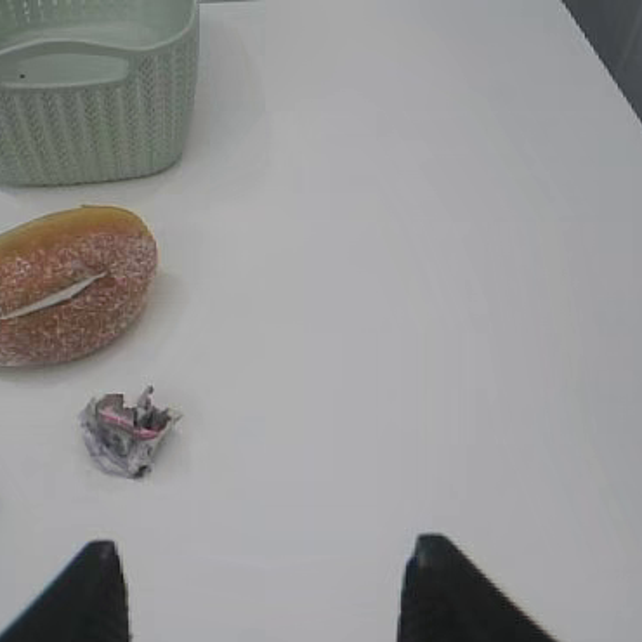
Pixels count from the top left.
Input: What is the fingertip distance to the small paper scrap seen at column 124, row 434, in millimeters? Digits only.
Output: 256
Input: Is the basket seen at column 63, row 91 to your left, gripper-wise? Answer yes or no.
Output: Yes
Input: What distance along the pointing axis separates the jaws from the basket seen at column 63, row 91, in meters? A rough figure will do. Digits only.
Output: 0.37
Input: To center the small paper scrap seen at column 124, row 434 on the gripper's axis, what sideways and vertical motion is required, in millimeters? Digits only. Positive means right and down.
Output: -56, 99
